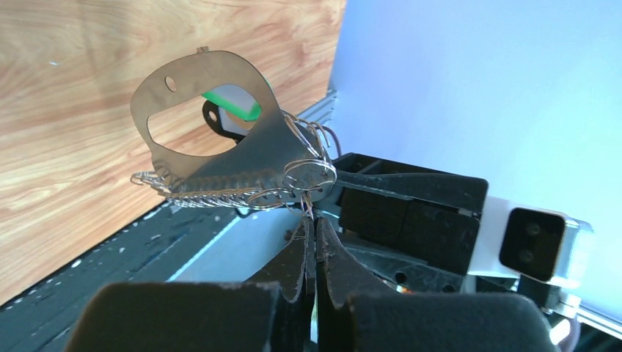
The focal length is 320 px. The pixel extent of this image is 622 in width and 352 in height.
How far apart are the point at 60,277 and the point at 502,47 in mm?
724

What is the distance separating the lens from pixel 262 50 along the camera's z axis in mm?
402

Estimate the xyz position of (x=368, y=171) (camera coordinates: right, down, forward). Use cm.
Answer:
(3.6, -0.5, 21.9)

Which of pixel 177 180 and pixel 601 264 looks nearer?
pixel 177 180

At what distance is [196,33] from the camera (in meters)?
0.29

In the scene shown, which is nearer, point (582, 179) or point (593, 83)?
point (593, 83)

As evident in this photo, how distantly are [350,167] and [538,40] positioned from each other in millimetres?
548

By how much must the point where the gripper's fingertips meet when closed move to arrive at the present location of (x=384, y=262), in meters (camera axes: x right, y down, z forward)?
(0.044, 0.035, 0.048)

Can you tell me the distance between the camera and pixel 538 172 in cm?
65.6

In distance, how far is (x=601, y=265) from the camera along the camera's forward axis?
687 millimetres

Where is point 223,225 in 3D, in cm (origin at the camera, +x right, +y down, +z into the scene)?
(-14.3, 7.1, 48.4)

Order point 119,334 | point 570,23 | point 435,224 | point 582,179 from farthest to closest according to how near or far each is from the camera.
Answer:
point 582,179 > point 570,23 > point 435,224 > point 119,334

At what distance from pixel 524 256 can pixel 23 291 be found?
1.172ft

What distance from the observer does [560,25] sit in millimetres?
537

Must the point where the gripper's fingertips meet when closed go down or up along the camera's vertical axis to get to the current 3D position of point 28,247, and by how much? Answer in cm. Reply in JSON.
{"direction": "down", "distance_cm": 3.2}

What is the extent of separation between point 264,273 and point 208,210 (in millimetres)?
377

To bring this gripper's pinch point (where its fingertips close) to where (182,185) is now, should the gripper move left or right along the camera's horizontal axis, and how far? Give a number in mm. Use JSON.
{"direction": "left", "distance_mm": 72}

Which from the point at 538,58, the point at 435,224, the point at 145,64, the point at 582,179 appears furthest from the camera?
the point at 582,179

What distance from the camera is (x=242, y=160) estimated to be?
0.17 metres

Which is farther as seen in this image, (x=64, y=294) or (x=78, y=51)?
(x=64, y=294)

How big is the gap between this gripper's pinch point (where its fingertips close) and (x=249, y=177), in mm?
42

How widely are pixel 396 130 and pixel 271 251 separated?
41.8cm

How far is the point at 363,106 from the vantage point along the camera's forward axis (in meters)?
0.75

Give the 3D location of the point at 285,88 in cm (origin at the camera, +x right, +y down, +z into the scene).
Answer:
(-4.9, -14.4, 50.5)

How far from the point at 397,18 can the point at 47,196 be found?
637 mm

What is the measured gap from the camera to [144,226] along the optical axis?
32.9 cm

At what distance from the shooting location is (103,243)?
0.947 feet
